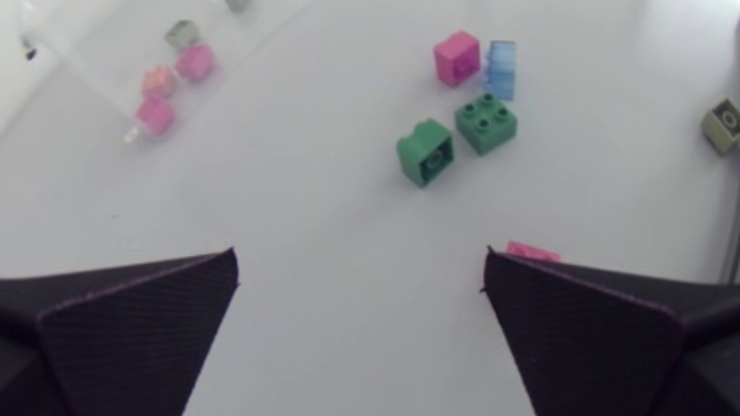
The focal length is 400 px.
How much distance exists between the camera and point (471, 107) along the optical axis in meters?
0.257

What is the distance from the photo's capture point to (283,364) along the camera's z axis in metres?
0.230

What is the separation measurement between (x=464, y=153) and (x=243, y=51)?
0.245 meters

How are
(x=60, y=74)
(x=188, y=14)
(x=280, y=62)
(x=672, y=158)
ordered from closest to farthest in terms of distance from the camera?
(x=672, y=158) < (x=188, y=14) < (x=280, y=62) < (x=60, y=74)

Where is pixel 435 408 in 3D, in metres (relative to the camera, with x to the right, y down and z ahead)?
(0.036, 0.113, 0.201)

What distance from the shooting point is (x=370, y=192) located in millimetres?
270

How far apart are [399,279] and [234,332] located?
11.4 centimetres

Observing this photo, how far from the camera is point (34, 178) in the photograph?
389mm

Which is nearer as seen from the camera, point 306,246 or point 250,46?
point 306,246

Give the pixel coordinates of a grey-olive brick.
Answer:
[725, 127]

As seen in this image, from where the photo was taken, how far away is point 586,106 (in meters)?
0.260

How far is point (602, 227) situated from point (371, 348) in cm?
15.9

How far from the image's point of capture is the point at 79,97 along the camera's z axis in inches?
17.36

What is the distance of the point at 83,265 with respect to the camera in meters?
0.301

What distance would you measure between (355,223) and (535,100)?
16.0 centimetres

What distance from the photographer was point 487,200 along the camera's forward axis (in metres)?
0.248

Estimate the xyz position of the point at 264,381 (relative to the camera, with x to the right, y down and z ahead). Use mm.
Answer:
(-64, 111, 227)
